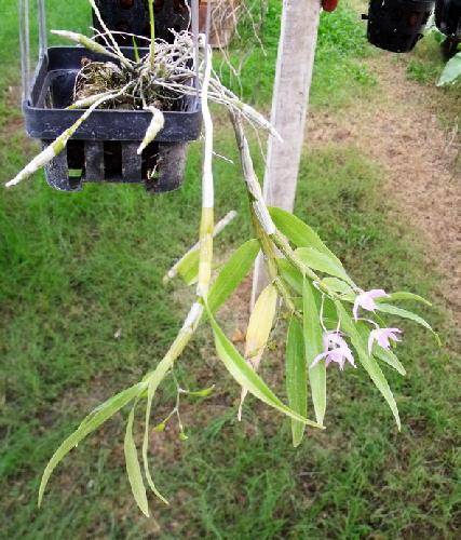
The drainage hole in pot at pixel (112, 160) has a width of 13 millimeters.
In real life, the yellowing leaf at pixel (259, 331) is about 92 millimeters long.
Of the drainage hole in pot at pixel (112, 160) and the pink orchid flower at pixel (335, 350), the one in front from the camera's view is the pink orchid flower.
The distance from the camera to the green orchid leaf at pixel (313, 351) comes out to 657 millimeters.
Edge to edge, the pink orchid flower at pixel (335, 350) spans 28 millimeters.
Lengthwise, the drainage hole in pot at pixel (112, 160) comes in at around 29 millimeters.
